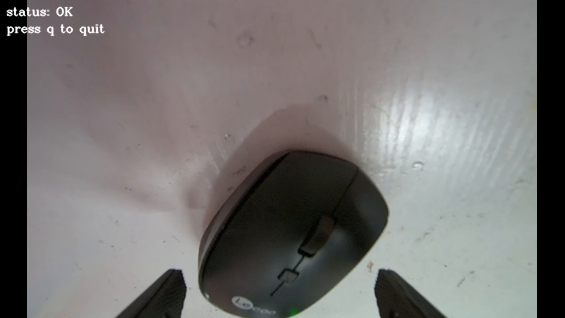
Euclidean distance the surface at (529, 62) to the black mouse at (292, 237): 3 inches
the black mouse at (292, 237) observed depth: 3 inches
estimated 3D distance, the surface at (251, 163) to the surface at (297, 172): 1 inch
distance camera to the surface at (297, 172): 3 inches
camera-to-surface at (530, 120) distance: 3 inches
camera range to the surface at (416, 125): 3 inches
